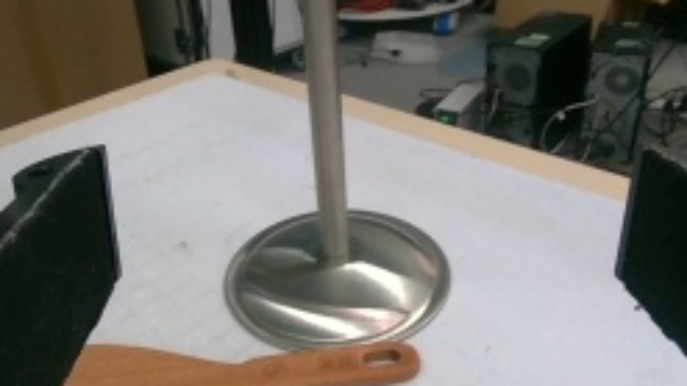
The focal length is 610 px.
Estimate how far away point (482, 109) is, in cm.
185.5
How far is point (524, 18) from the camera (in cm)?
266.1
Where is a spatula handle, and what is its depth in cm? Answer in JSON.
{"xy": [374, 365], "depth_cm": 32.9}
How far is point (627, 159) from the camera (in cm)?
172.4
